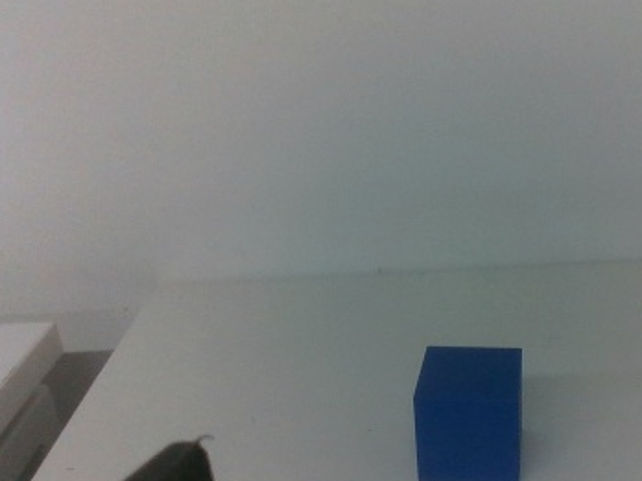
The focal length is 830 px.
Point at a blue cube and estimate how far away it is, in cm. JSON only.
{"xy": [467, 400], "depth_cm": 39.1}
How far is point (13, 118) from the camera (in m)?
0.585
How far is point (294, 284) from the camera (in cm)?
63.2
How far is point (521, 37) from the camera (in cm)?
56.5
